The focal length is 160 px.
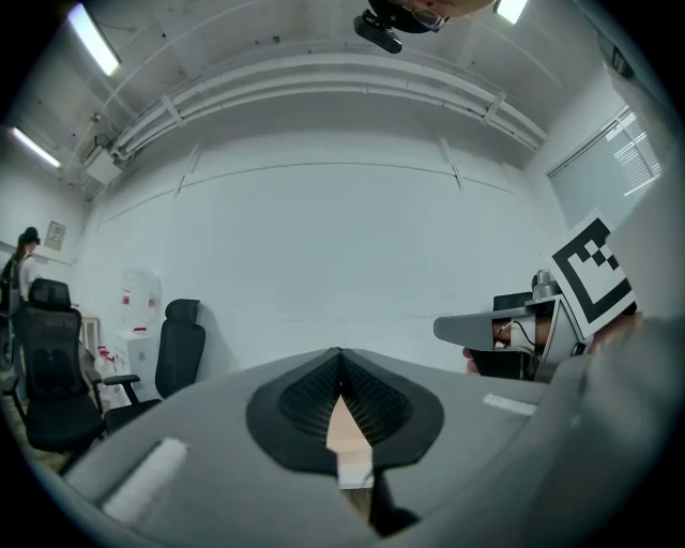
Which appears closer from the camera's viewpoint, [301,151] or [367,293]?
[367,293]

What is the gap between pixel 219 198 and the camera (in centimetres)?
103.7

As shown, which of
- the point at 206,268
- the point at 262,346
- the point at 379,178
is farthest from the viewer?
the point at 379,178

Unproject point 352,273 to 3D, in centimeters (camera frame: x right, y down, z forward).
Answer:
(6.5, 2.2, 93.6)

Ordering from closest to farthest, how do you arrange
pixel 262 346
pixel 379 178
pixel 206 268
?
1. pixel 262 346
2. pixel 206 268
3. pixel 379 178

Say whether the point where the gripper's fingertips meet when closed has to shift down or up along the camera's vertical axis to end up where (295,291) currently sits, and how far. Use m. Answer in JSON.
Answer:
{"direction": "down", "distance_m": 0.074}

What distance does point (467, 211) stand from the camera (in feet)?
3.474

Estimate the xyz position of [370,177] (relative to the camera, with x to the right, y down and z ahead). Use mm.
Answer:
(217, -687, 1090)

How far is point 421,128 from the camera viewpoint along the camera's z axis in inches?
50.31

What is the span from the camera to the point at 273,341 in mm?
843

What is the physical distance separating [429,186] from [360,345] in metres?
1.247

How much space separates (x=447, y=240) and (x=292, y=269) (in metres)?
1.052

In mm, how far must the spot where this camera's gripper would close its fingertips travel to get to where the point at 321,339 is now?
825

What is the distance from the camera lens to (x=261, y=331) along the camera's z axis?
33.64 inches

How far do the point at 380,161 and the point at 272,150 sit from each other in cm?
92.0

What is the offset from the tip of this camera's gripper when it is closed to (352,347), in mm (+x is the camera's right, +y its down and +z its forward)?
(54, 379, 733)

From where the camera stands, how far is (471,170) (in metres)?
1.171

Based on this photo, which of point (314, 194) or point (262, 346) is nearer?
point (262, 346)

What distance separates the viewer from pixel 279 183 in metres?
1.063

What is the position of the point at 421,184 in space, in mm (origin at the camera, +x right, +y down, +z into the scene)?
(617, -661, 1092)

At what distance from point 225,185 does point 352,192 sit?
3.401ft

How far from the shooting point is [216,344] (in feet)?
2.706

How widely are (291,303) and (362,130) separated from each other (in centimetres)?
161.1

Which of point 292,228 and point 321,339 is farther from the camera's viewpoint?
point 292,228

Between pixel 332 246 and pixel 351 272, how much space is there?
19.5 centimetres

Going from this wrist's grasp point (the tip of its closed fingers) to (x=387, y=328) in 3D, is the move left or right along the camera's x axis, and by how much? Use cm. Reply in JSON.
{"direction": "right", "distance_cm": 25.7}

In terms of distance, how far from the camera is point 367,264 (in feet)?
3.113
